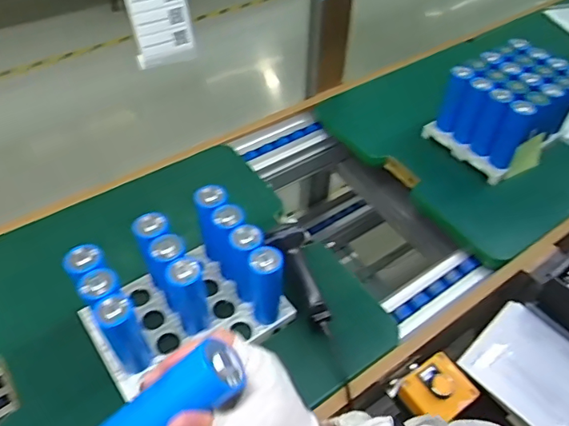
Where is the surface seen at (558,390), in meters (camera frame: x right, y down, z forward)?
(0.381, 0.247, 0.673)

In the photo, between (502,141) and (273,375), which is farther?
(502,141)

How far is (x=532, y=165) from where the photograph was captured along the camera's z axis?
2.867ft

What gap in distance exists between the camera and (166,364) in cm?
35.3

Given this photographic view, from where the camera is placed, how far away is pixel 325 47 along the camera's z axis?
1.008m

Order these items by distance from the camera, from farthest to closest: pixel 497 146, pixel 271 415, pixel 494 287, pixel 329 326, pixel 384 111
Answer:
pixel 384 111, pixel 497 146, pixel 494 287, pixel 329 326, pixel 271 415

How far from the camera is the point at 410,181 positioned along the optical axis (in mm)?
917

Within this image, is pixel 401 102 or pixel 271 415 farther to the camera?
pixel 401 102

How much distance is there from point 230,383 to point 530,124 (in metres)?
0.724

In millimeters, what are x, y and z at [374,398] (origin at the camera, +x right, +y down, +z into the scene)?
(144, 297, 785)

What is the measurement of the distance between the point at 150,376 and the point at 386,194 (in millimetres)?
764

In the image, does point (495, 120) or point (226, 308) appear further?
point (495, 120)

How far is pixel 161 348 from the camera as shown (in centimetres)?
65.6

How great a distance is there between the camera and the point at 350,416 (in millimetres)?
411

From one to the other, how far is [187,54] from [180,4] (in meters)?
0.052

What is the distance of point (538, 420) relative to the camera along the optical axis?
645 mm

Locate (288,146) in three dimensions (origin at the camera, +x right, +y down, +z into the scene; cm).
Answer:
(0.9, -14.0, 103.2)

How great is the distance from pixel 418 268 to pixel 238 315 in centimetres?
75.0

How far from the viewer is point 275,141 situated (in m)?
1.030

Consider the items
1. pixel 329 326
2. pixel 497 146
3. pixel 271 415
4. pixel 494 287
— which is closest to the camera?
pixel 271 415

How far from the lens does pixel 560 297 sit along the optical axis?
0.714 meters

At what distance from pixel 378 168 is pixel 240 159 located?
28.9cm

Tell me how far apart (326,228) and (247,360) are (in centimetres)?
102.7
